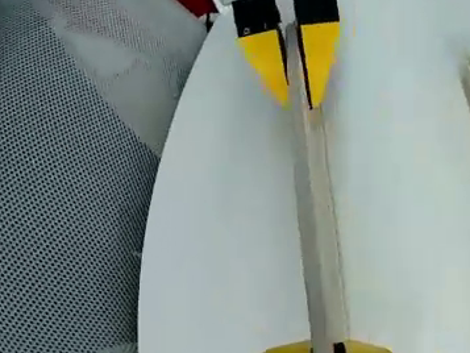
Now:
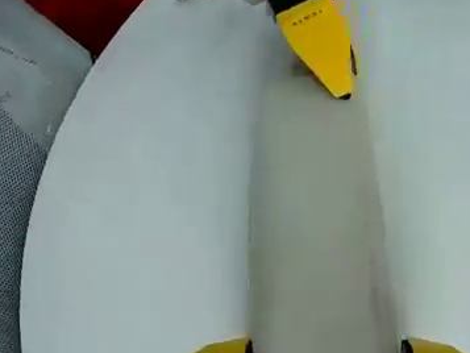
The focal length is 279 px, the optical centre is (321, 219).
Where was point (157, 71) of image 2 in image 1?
hidden
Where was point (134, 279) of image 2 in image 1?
[375, 194]
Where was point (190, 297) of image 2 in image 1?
[442, 199]
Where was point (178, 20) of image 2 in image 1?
out of view
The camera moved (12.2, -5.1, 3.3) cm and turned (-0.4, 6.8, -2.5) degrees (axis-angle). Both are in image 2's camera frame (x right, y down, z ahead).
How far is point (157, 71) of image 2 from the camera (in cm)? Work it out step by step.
Same point in image 1: hidden, so can't triangulate
Depth ≈ 18.6 cm
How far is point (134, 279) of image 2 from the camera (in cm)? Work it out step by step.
Same point in image 1: (375, 194)
Lens distortion: too large to triangulate
Depth ≈ 13.3 cm
